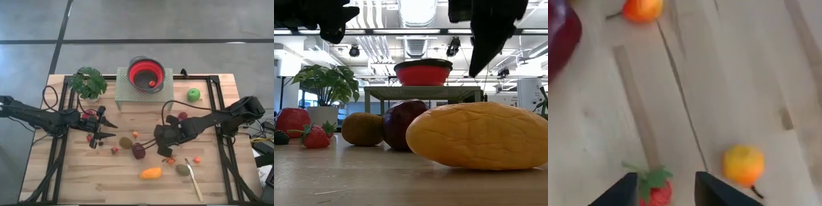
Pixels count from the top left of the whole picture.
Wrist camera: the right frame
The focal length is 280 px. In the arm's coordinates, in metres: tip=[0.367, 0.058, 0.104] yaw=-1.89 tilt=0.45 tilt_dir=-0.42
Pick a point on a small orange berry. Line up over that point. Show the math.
Small orange berry: pixel (743, 166)
Where the gripper would land: (654, 176)
Offset right in the picture ≈ 0.066 m
Offset up in the picture ≈ 0.007 m
Picture right, in the arm's axes = (cos(yaw), sin(yaw)) = (cos(-1.89), sin(-1.89)) = (-0.314, -0.949)
Picture up, in the arm's axes = (-sin(yaw), cos(yaw)) = (0.949, -0.314)
Move = offset right * picture right + offset up * picture up = 0.066 * (-0.314, -0.949) + 0.007 * (0.949, -0.314) = (-0.014, -0.065) m
Target = tip + move = (0.367, 0.058) + (-0.014, -0.065) = (0.353, -0.007) m
Distance to move = sqrt((-0.014)^2 + (-0.065)^2) = 0.066 m
Lined up before the move (within 0.02 m)? 0.066 >= 0.02, so no
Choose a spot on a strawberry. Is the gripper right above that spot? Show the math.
Strawberry: pixel (655, 195)
Where the gripper would land: (654, 176)
Offset right in the picture ≈ 0.000 m
Offset up in the picture ≈ -0.013 m
Picture right, in the arm's axes = (cos(yaw), sin(yaw)) = (cos(-1.89), sin(-1.89)) = (-0.314, -0.949)
Picture up, in the arm's axes = (-sin(yaw), cos(yaw)) = (0.949, -0.314)
Move = offset right * picture right + offset up * picture up = 0.000 * (-0.314, -0.949) + (-0.013) * (0.949, -0.314) = (-0.012, 0.004) m
Target = tip + move = (0.367, 0.058) + (-0.012, 0.004) = (0.355, 0.062) m
Distance to move = sqrt((-0.012)^2 + 0.004^2) = 0.013 m
Lined up (within 0.02 m)? 0.013 < 0.02, so yes
